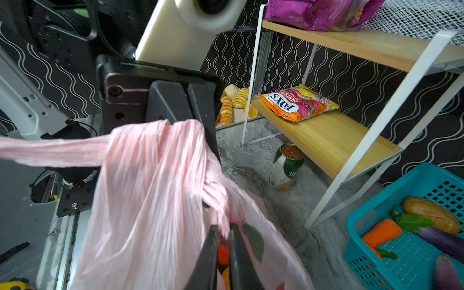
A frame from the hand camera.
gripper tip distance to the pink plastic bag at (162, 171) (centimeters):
5
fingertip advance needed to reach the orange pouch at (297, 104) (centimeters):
32
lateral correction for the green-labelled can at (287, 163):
right
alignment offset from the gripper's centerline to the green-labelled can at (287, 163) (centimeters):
right by 15; down by 12
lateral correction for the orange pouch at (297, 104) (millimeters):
right by 181
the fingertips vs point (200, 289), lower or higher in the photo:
higher
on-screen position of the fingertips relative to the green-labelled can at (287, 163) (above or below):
below
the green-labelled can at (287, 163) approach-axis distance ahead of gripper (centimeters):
24
